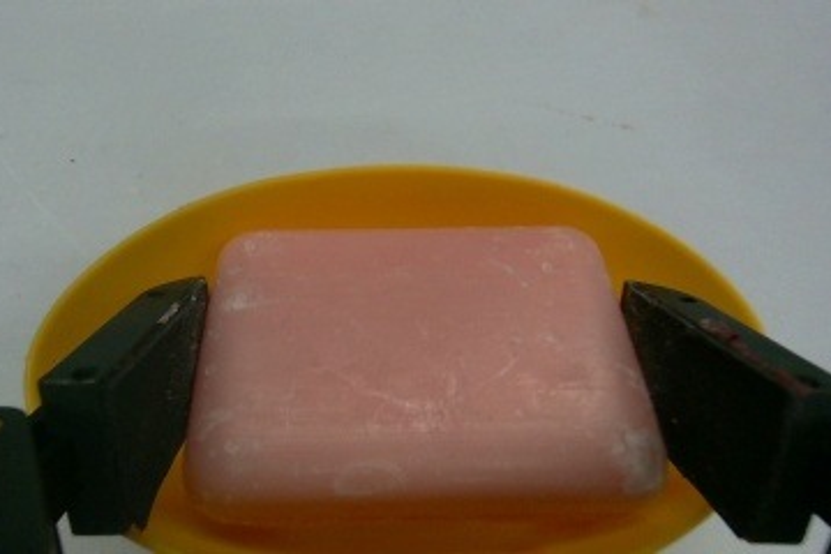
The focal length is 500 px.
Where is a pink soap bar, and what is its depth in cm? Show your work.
Location: (421, 386)
Opposite edges: (200, 378), (639, 371)
Size in the image = √((639 - 200)² + (378 - 371)²) = 439 px
Physical size ≈ 6.6 cm
Depth = focal length · physical size / size in the image = 500 · 6.6 / 439 = 7.5 cm
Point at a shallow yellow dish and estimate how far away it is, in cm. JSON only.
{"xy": [361, 197], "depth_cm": 10.6}
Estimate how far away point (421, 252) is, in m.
0.08
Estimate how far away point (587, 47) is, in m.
0.20
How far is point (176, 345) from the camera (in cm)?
7.8
